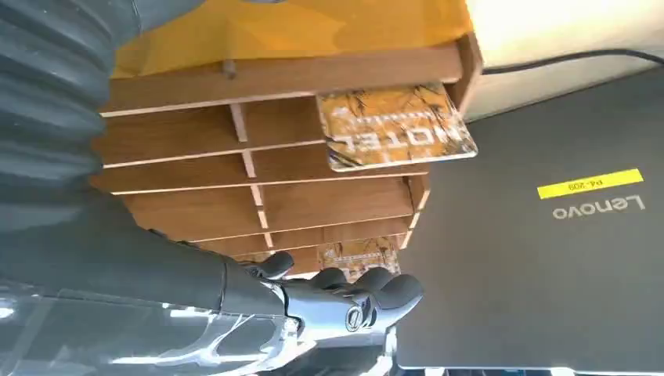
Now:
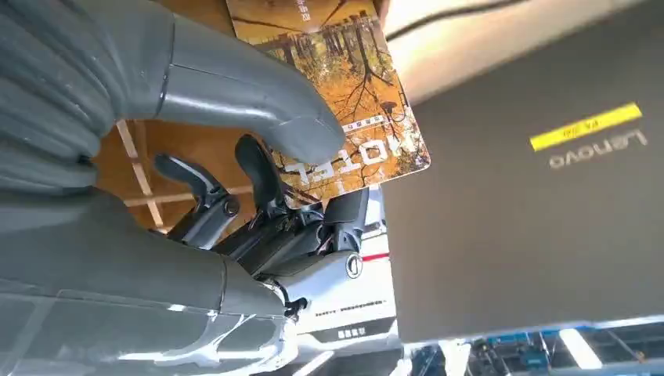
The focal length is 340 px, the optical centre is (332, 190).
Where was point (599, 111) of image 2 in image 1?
[604, 171]
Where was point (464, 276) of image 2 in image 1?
[464, 310]
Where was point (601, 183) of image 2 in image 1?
[599, 240]
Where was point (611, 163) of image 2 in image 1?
[611, 222]
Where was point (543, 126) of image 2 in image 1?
[553, 176]
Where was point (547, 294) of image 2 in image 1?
[540, 337]
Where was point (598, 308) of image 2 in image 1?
[585, 357]
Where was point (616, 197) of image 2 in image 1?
[611, 256]
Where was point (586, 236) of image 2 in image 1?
[581, 289]
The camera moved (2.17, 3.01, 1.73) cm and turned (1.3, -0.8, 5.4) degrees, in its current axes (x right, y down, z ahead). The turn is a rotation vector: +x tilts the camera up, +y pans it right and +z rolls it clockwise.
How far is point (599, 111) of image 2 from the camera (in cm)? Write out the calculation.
Same point in image 1: (604, 171)
Lens distortion: small
Without the rotation = (604, 171) rotated by (-1.3, 0.8, -5.4) degrees = (609, 153)
Disparity in y = 153 − 111 = 42 px
Pixels from centre = 153 − 190 = -37 px
Depth = (focal length × move down − pixels from centre × move ahead) / disparity = (340 × 3.01 − (-37) × 1.73) / 42 = (1023.4 − (-64.01)) / 42 = 1087.41 / 42 = 25.9 cm
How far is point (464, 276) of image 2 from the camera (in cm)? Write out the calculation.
Same point in image 1: (464, 310)
Lens distortion: small
Without the rotation = (464, 310) rotated by (-1.3, 0.8, -5.4) degrees = (482, 306)
Disparity in y = 306 − 276 = 30 px
Pixels from centre = 306 − 190 = 116 px
Depth = (focal length × move down − pixels from centre × move ahead) / disparity = (340 × 3.01 − 116 × 1.73) / 30 = (1023.4 − 200.68) / 30 = 822.72 / 30 = 27.4 cm
